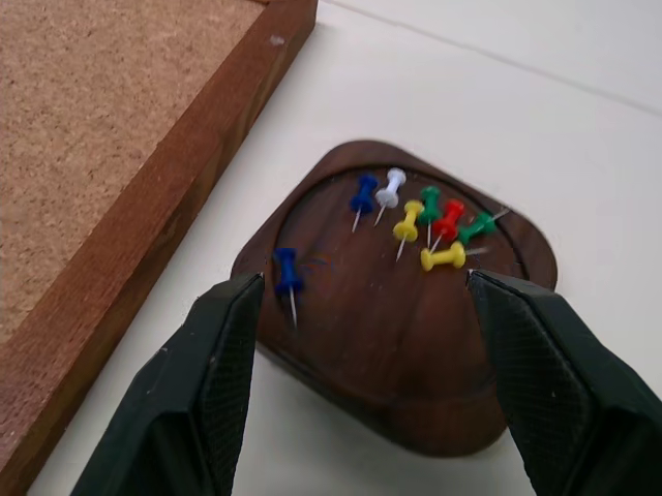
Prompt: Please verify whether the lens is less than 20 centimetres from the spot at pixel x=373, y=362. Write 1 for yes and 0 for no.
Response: 1

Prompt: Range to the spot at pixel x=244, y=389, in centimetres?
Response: The spot at pixel x=244, y=389 sits about 8.2 centimetres away.

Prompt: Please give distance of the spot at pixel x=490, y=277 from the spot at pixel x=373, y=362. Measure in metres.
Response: Approximately 0.046 metres.

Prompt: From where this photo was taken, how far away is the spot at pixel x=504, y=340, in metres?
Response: Roughly 0.085 metres from the viewpoint.

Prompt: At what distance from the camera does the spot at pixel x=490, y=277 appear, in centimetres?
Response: The depth is 9.6 centimetres.

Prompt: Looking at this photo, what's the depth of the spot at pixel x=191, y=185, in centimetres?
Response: About 13.5 centimetres from the camera.

